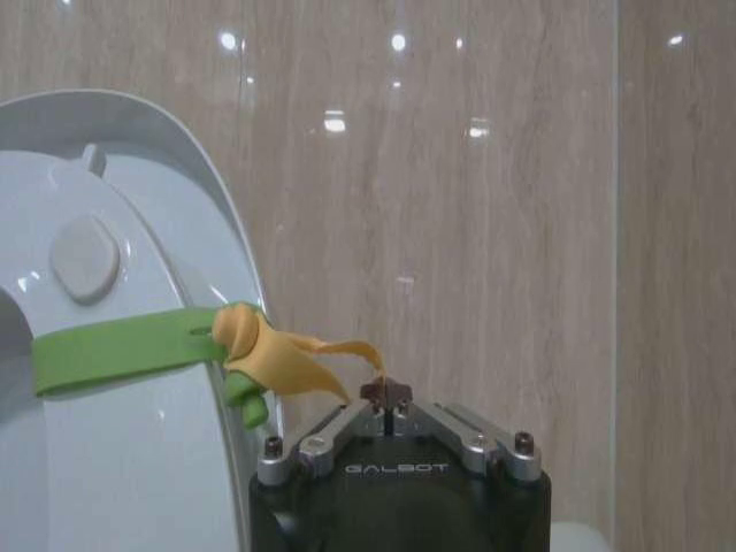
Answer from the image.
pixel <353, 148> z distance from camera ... 44cm.
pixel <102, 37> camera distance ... 49cm.
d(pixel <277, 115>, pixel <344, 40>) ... 11cm.
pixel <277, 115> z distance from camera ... 45cm.
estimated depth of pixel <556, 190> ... 42cm.
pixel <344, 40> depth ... 45cm.
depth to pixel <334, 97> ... 45cm.
